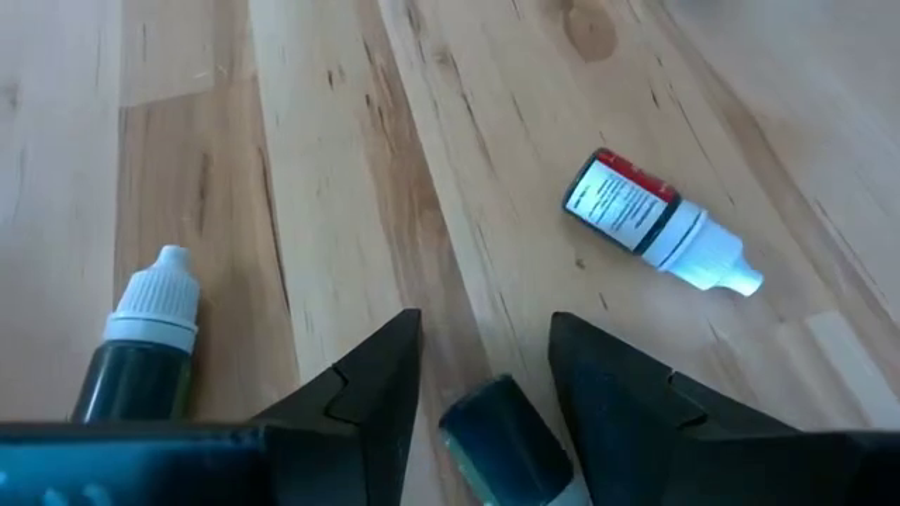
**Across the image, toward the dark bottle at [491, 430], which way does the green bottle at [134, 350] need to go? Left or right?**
right

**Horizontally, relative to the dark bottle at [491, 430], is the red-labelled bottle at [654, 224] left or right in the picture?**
right

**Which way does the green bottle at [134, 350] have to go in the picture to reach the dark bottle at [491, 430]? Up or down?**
down

